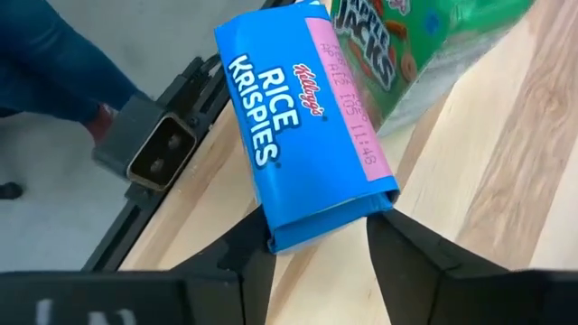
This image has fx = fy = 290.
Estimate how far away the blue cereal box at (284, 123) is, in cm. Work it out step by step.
True size ≈ 3.7 cm
Edge pixels: (243, 140), (356, 95)
Size in the image = sqrt((356 - 243)^2 + (140 - 95)^2) = 122 px
Distance from the camera = focal length * true size / size in the image = 290 * 3.7 / 122 = 8.8 cm
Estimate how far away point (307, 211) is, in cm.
7.6
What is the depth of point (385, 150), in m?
0.207
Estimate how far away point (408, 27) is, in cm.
11.4
